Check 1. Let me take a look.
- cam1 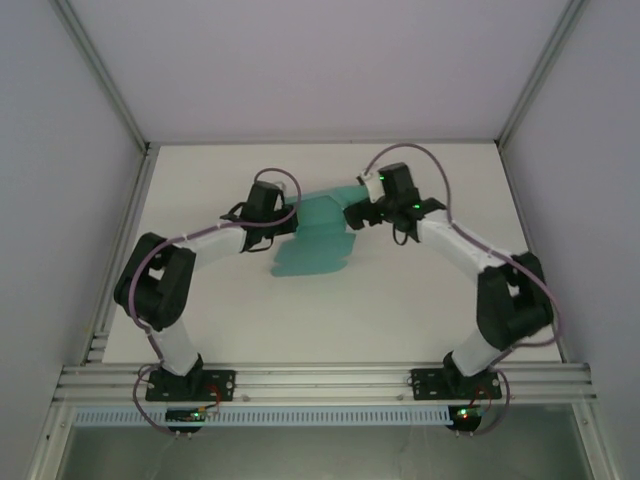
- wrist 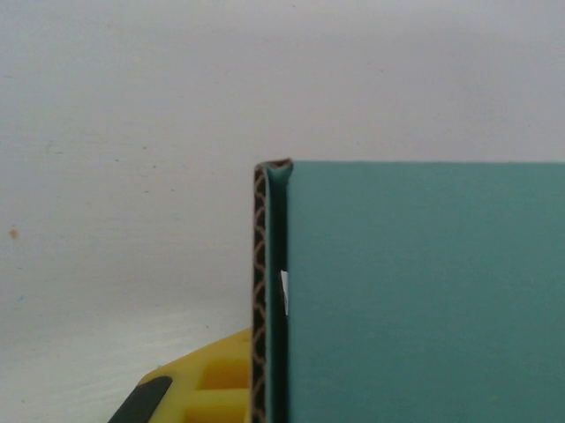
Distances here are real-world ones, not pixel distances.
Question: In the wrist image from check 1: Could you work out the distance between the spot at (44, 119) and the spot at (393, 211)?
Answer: 14.4 cm.

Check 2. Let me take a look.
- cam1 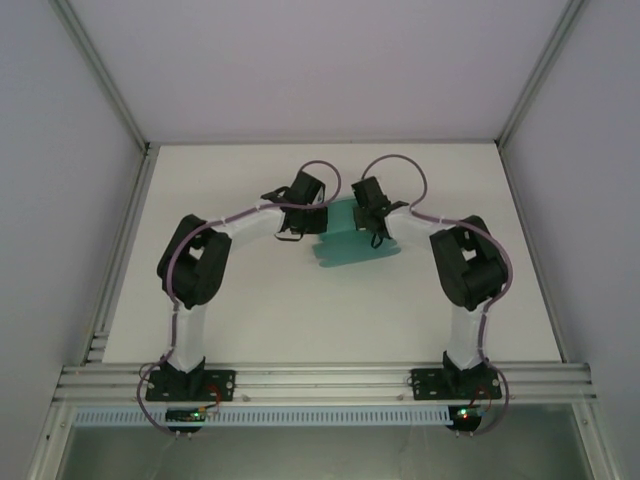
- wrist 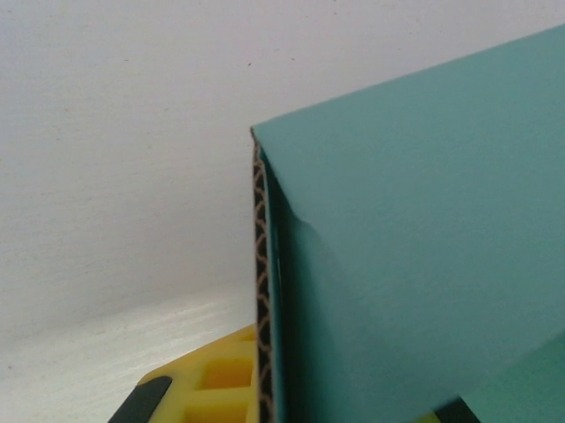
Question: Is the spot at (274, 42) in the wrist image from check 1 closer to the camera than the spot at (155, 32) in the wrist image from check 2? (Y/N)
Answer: N.

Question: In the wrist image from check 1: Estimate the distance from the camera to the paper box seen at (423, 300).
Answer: 5.5 cm.

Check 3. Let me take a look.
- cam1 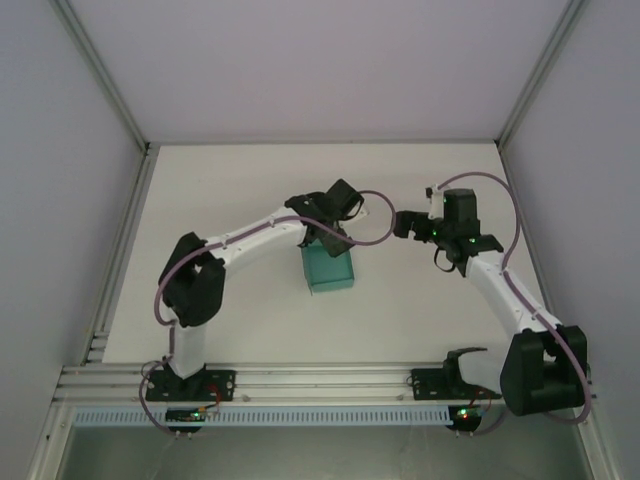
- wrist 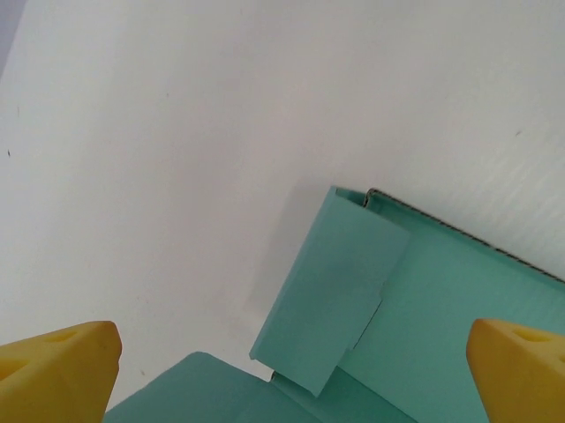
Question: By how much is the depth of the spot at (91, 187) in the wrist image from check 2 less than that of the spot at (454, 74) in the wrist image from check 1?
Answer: 14.2 cm.

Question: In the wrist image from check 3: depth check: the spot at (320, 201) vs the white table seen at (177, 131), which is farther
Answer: The white table seen at (177, 131).

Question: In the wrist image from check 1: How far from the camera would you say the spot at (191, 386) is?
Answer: 6.1 cm.

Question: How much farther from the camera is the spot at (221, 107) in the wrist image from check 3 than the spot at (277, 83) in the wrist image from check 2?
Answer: 10.2 cm.

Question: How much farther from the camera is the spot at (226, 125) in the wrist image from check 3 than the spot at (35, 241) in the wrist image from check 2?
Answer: 12.5 cm.

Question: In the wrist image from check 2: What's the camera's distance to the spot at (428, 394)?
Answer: 5.8 cm.

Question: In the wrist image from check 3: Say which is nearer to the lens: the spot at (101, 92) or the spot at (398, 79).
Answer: The spot at (398, 79).

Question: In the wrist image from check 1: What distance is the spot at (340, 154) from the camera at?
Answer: 19.8 cm.

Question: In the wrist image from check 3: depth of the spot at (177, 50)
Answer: 25.1 cm.

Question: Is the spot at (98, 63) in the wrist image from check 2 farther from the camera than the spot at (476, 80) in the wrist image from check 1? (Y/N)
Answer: N.

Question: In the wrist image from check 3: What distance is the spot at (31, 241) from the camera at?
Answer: 32.6 cm.

